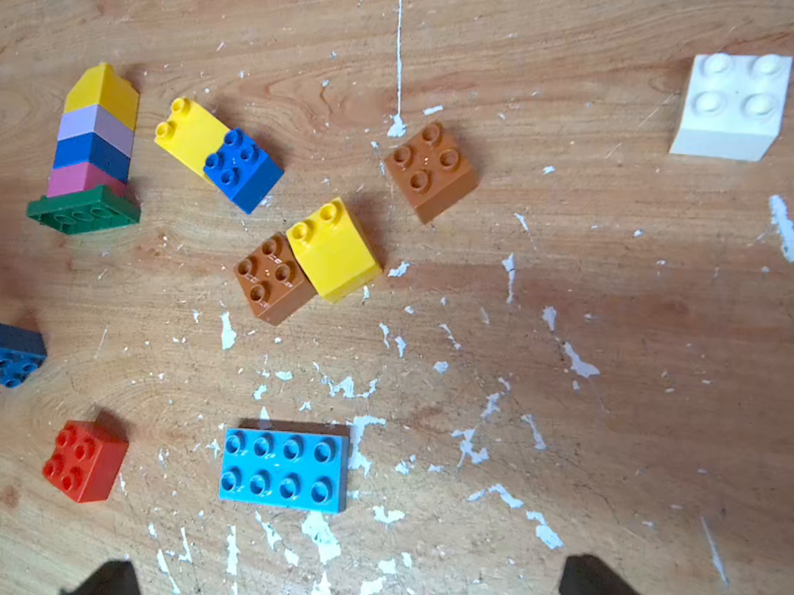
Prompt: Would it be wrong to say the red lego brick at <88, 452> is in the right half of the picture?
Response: yes

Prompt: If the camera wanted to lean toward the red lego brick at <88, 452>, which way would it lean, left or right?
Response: left

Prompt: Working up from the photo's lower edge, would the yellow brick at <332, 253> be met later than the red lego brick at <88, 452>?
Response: yes

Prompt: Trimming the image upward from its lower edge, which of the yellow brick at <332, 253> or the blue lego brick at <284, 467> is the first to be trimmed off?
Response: the blue lego brick

